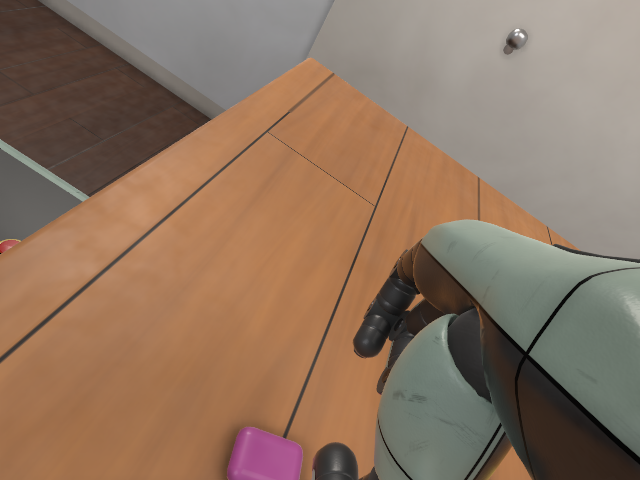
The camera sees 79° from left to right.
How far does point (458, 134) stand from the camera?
1.334 meters

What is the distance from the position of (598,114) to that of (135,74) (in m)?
1.659

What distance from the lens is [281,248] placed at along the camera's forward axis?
33.4 centimetres

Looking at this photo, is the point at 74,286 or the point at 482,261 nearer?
the point at 482,261

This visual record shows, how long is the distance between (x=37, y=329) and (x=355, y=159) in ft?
1.241

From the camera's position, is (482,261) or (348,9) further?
(348,9)

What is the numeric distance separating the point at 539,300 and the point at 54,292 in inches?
9.76

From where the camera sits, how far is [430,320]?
0.158 m

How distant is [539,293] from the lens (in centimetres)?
6.9

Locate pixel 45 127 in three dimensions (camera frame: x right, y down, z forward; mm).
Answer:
(-843, -345, 1196)

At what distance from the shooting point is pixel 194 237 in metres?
0.297

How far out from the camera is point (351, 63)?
131.1cm

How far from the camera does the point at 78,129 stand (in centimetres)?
125.4

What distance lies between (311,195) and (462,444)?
33.5 centimetres

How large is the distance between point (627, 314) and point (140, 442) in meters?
0.219

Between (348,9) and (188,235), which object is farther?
(348,9)

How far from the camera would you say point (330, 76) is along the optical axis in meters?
0.626

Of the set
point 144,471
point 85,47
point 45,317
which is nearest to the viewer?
point 144,471

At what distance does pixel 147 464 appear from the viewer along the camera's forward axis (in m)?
0.195

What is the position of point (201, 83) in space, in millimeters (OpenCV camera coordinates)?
(-471, -622, 1549)

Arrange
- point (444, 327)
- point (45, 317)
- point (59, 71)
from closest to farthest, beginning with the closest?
point (444, 327)
point (45, 317)
point (59, 71)

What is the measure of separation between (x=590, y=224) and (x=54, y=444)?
1609mm

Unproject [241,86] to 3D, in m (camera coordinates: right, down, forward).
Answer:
(-0.303, -0.592, 1.503)
